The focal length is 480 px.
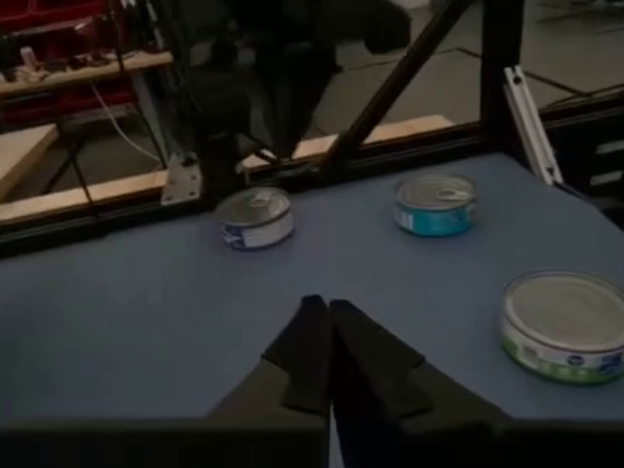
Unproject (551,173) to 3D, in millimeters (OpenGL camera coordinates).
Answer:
(274, 69, -556)

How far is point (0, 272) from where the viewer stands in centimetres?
55.1

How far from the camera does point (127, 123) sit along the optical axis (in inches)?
135.26

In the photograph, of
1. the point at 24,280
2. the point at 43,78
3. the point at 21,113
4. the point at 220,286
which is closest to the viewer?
the point at 220,286

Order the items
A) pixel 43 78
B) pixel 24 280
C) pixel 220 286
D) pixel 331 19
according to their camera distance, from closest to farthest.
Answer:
pixel 331 19, pixel 220 286, pixel 24 280, pixel 43 78

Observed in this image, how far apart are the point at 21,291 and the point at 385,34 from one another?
456 millimetres

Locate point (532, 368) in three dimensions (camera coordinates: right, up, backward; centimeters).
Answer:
(14.5, -8.9, -31.7)

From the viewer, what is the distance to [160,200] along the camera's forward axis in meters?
0.621

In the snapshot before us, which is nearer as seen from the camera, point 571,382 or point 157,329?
point 571,382

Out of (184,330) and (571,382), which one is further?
(184,330)

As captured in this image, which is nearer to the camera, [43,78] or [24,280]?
[24,280]

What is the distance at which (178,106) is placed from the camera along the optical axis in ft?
1.802

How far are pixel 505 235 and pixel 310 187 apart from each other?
25.2cm

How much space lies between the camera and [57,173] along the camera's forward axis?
310.6 centimetres

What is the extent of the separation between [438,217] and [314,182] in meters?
0.199

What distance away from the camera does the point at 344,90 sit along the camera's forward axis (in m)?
3.812

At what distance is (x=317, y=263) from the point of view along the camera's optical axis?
0.472m

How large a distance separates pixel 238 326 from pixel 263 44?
0.228 meters

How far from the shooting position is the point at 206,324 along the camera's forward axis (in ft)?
1.361

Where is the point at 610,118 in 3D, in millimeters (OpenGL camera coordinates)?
(392, 153, -640)

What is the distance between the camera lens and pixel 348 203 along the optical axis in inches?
22.49

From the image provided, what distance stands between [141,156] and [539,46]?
11.376 feet

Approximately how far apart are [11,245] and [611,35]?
16.221 ft
